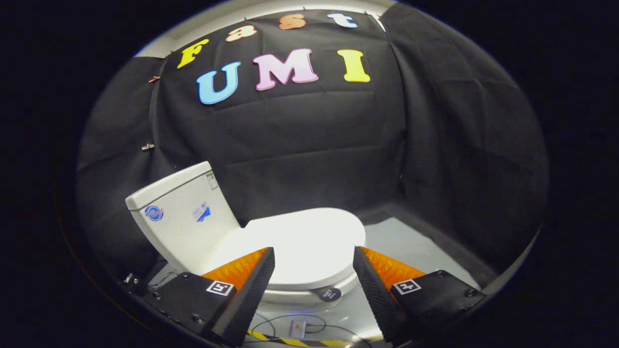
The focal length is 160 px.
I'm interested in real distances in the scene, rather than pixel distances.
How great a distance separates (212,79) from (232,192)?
0.908 metres

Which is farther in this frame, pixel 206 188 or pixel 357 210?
pixel 357 210

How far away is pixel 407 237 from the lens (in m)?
0.763

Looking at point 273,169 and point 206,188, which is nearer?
point 206,188

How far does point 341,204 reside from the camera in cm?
106.1

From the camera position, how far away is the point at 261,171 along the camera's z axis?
0.955 meters

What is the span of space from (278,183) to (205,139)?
0.590m

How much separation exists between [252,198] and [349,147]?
71.7cm

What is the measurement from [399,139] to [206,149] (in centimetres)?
124.7

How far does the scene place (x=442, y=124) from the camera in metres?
0.612

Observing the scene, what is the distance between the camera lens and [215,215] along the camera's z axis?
1.576 feet

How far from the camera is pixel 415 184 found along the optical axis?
3.068ft

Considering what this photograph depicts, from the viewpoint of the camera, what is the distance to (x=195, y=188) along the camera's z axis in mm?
434

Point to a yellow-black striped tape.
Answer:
(302, 341)

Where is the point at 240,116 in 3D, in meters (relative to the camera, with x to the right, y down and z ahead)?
(-0.404, -0.389, 0.842)

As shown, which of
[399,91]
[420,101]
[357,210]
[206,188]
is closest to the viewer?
[206,188]

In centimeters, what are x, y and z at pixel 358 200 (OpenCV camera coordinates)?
(33.2, 20.2, 105.9)

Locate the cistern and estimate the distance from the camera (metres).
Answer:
(184, 216), 0.350 metres

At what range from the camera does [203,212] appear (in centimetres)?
42.8

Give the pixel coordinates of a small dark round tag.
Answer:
(328, 294)
